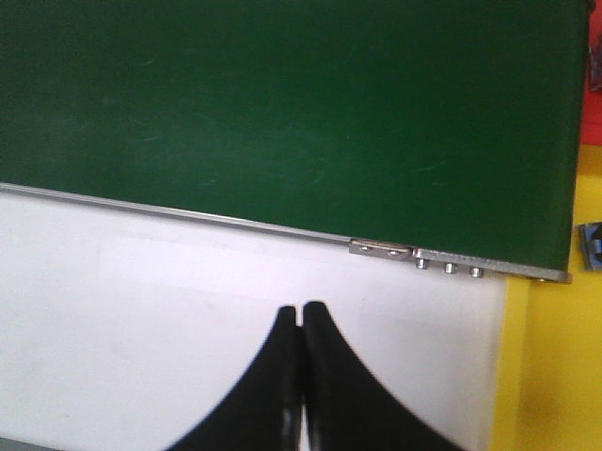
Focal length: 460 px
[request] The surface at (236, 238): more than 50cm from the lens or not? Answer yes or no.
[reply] No
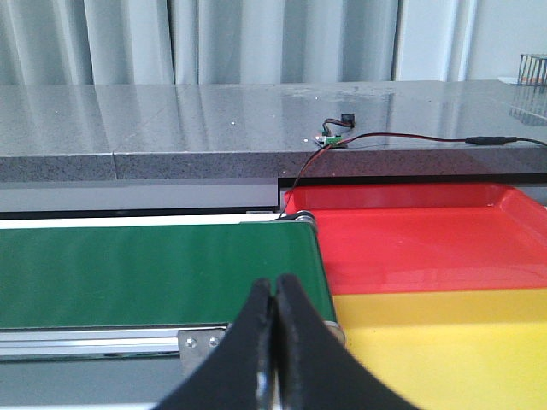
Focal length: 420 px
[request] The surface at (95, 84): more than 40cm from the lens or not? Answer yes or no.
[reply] Yes
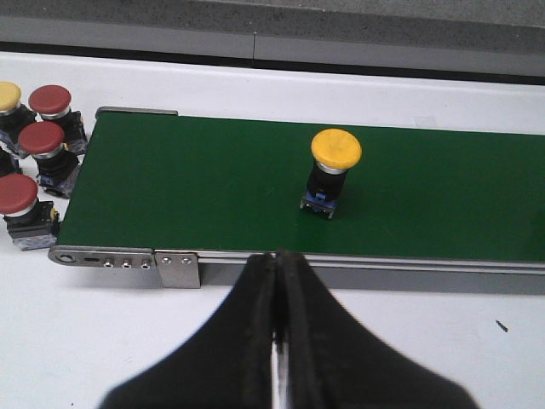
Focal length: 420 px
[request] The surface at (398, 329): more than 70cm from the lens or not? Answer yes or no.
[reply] No
